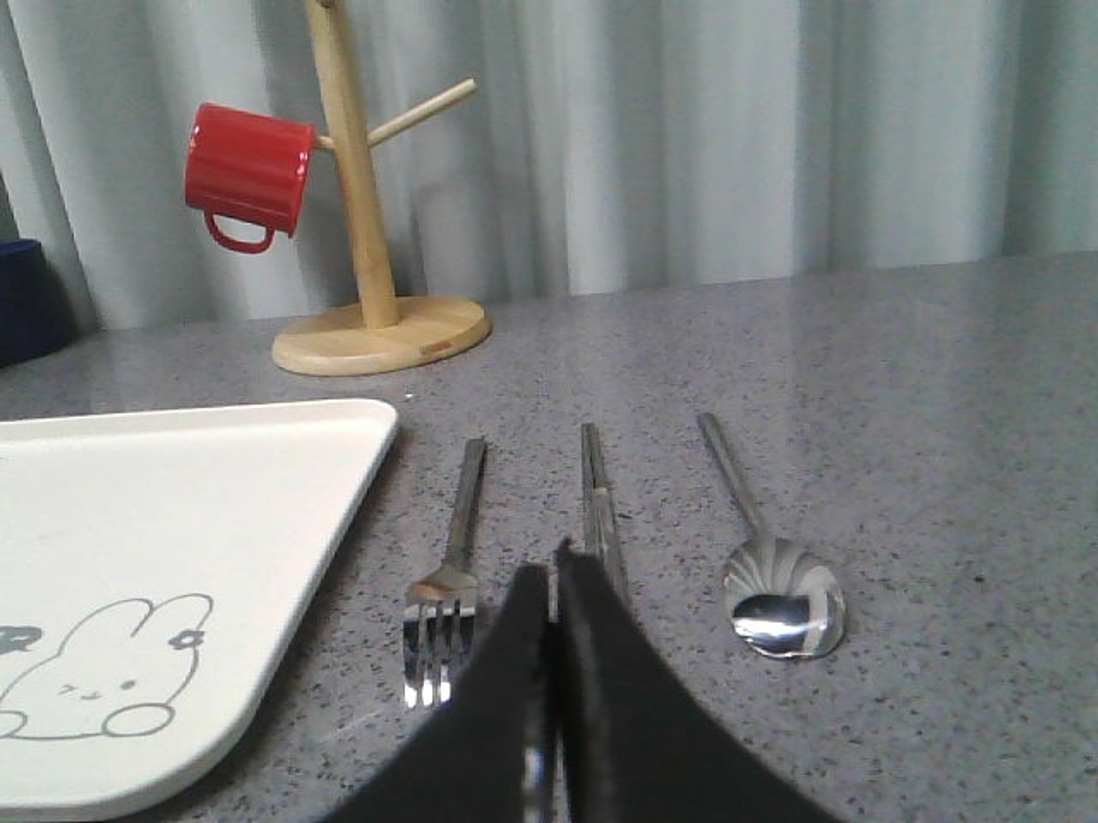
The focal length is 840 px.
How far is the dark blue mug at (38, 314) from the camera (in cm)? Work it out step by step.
Physical size ≈ 8.4 cm
Edges: (38, 242), (38, 355)
Size in pixels = 355 − 242 = 113 px
Distance = focal length × physical size ÷ size in pixels = 840 × 8.4 ÷ 113 = 62.4 cm
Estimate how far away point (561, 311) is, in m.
0.629
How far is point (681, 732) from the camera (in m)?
0.073
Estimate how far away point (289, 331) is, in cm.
59.5
